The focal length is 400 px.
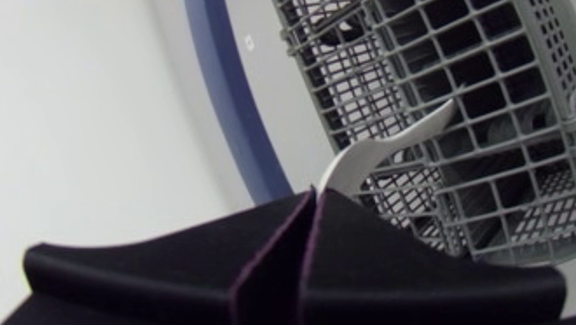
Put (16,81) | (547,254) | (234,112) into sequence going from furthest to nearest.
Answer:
1. (16,81)
2. (547,254)
3. (234,112)

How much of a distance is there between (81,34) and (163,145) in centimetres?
25.9

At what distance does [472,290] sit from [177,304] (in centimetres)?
3.2

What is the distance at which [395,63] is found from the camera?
0.188m

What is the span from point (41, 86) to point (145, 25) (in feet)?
0.788

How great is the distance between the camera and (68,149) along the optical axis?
603 mm

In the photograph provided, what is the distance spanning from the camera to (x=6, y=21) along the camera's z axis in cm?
55.1

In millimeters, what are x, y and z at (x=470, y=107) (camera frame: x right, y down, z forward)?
(88, -25, 176)

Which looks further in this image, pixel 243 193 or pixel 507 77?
pixel 243 193

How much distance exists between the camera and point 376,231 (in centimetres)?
7.1

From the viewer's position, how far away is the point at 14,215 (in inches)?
21.06

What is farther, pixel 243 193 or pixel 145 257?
pixel 243 193

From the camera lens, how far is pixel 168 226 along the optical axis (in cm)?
68.0

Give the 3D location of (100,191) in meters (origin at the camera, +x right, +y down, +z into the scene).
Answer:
(-0.320, 0.059, 0.624)

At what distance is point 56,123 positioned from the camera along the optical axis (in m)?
0.596

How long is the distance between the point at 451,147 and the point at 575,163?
6.6 cm

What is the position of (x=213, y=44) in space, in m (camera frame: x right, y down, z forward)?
(-0.027, -0.041, 0.134)

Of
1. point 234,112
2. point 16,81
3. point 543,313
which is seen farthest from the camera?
point 16,81

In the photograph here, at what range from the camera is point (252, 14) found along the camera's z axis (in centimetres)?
46.5

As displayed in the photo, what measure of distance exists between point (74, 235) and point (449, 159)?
60.8 cm

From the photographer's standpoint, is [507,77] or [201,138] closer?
[507,77]

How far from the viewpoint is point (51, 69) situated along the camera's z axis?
1.963ft
